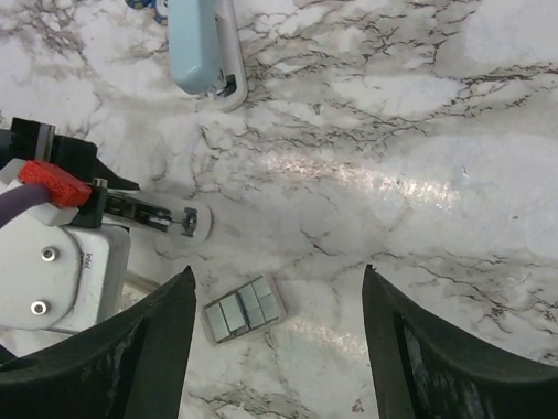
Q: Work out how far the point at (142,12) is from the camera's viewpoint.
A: Close to 36.8 cm.
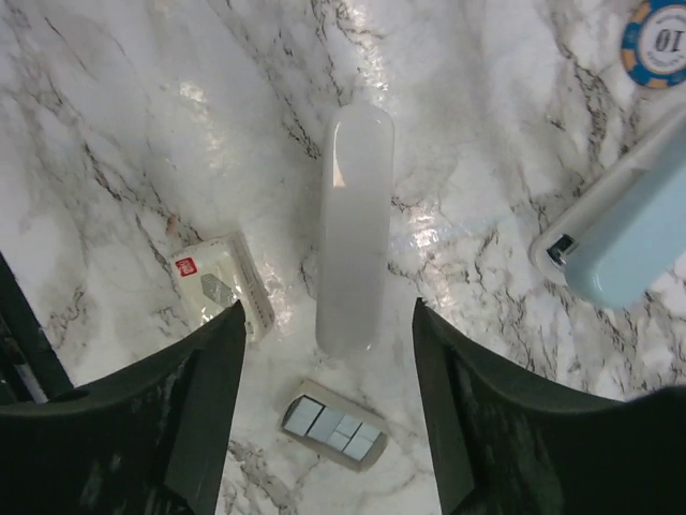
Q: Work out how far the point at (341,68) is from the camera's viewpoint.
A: Close to 19.3 cm.
